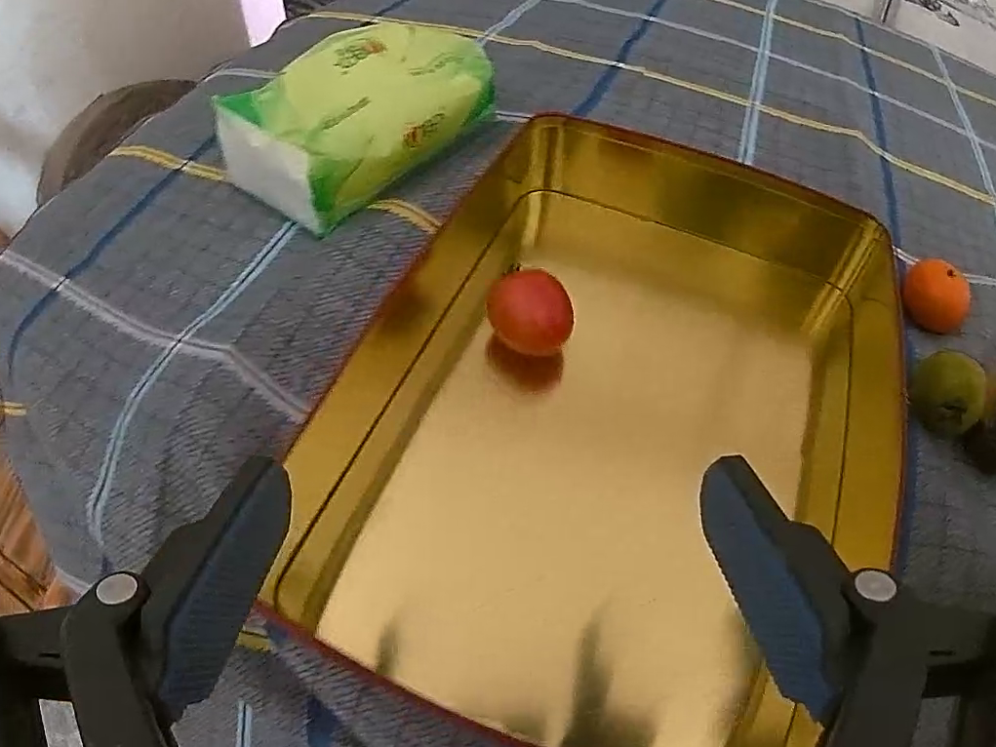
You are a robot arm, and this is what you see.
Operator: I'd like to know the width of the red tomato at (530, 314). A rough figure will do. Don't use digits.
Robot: Thirty-two millimetres.
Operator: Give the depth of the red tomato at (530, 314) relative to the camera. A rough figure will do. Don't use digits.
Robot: Two hundred eighteen millimetres.
